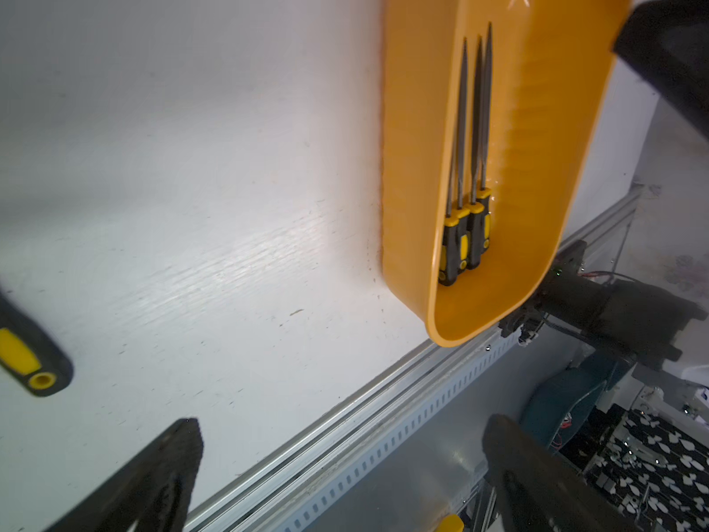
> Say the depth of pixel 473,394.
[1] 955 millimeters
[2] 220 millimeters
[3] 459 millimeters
[3] 459 millimeters
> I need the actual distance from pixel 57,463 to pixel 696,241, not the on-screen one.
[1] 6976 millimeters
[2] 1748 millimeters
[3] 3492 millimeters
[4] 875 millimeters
[4] 875 millimeters
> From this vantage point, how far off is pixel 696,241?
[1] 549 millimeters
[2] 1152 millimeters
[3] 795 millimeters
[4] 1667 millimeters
[1] 549 millimeters
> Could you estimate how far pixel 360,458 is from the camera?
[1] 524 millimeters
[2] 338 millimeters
[2] 338 millimeters
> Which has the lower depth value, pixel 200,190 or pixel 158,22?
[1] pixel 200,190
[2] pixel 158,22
[2] pixel 158,22
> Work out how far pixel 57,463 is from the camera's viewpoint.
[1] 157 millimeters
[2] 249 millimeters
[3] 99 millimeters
[1] 157 millimeters
